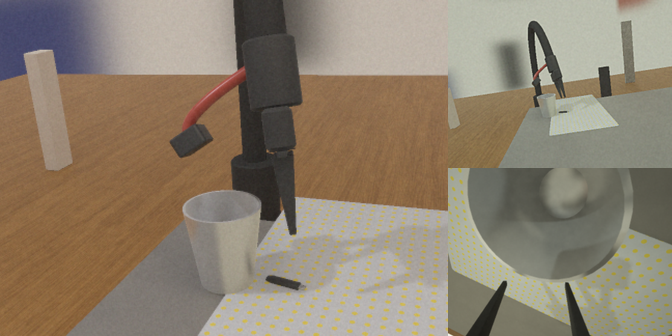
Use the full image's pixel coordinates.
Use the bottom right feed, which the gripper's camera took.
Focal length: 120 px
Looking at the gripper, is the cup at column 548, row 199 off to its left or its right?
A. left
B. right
B
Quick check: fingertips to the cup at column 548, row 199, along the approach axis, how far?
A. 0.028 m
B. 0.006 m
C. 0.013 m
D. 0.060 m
D
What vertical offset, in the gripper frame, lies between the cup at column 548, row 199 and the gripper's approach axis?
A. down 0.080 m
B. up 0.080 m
B
